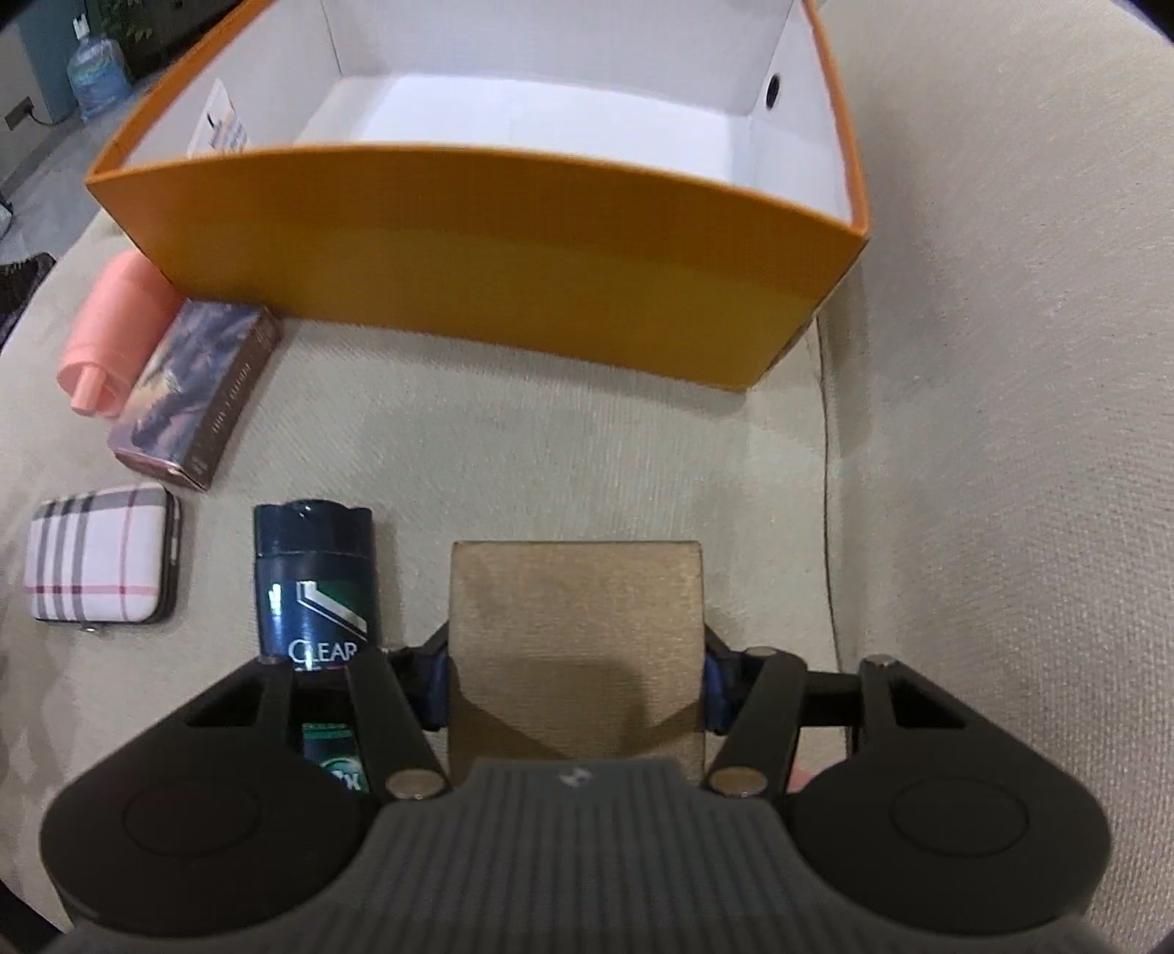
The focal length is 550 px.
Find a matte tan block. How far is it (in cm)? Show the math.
Location: (577, 638)
Edge pixels: (449, 662), (703, 659)
Apparent span = √((703 − 449)² + (662 − 659)²) = 254 px
True span ≈ 5.2 cm
Depth = focal length × true span ÷ apparent span = 550 × 5.2 ÷ 254 = 11.3 cm
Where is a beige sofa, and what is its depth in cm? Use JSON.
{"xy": [513, 456], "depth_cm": 22.1}
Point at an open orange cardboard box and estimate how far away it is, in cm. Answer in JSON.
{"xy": [478, 279], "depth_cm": 19.4}
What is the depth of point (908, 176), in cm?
21.3
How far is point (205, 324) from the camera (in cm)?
21.0
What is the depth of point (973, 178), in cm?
17.0
